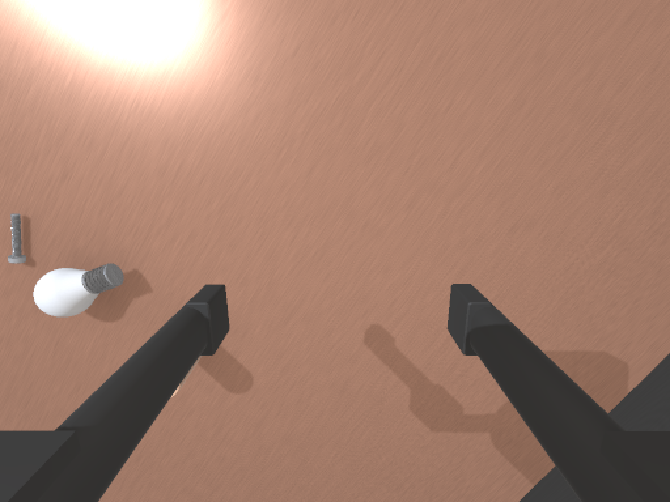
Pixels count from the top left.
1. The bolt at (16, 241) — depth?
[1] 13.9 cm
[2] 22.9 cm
2
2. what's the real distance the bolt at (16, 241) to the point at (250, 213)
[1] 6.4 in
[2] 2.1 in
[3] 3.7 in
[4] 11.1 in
1
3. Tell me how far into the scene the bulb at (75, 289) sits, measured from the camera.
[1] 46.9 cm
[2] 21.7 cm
2
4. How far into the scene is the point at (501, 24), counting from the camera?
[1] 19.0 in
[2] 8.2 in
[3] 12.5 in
2
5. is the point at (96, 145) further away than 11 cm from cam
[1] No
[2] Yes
2
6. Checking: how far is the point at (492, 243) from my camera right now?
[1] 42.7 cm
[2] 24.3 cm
2
